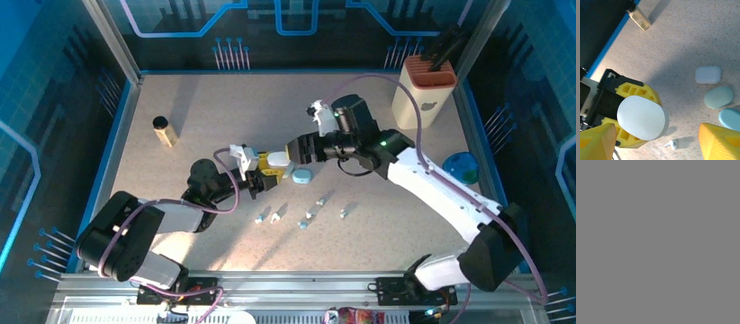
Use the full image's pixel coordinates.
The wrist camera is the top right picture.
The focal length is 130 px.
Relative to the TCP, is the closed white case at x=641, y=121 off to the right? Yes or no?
No.
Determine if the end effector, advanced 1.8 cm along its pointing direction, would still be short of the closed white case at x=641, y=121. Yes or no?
Yes.
